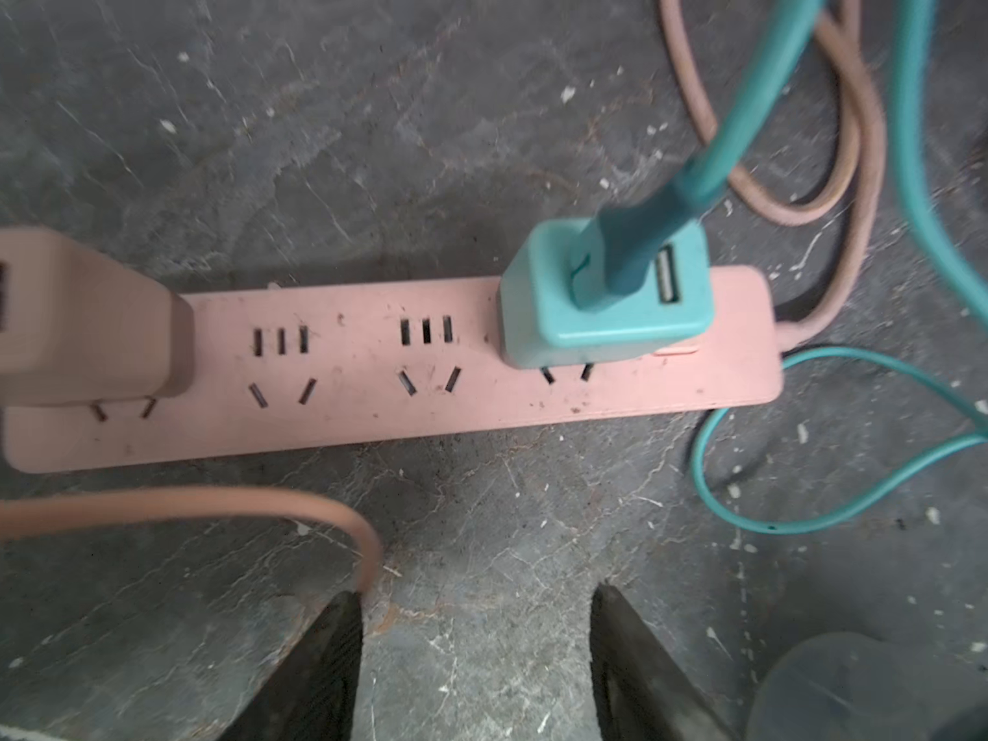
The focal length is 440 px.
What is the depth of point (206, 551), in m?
0.141
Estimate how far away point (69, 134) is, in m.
0.153
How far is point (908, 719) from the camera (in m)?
0.113
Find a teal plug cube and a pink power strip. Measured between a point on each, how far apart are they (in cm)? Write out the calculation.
Teal plug cube: pixel (552, 331), depth ≈ 8.9 cm
Pink power strip: pixel (353, 364), depth ≈ 12.6 cm
Offset in the image plane ≈ 5.1 cm
Depth offset = 12.6 - 8.9 = 3.7 cm
Straight-line distance = √(offset in the image plane² + depth offset²) = √(5.1² + 3.7²) = 6.3 cm
